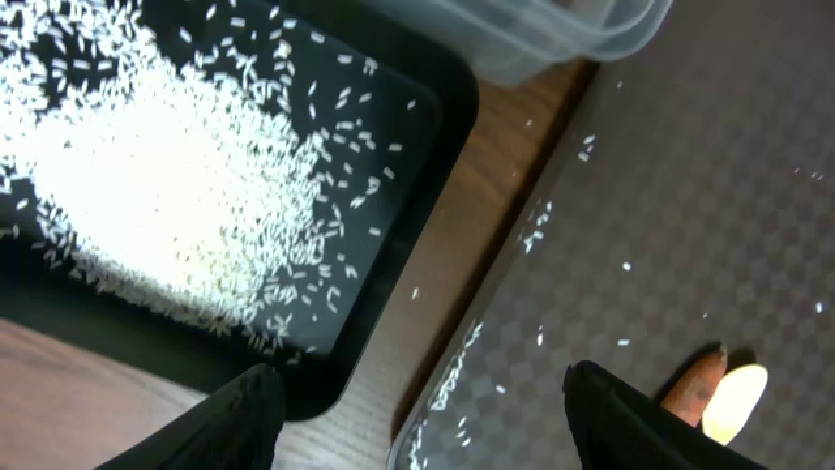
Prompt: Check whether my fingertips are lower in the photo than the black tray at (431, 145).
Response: yes

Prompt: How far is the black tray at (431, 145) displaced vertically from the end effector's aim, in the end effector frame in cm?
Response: 1.6 centimeters up

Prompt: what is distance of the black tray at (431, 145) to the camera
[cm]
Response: ~22.6 centimeters

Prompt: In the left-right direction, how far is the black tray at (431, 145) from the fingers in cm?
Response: 0.6 centimeters to the right

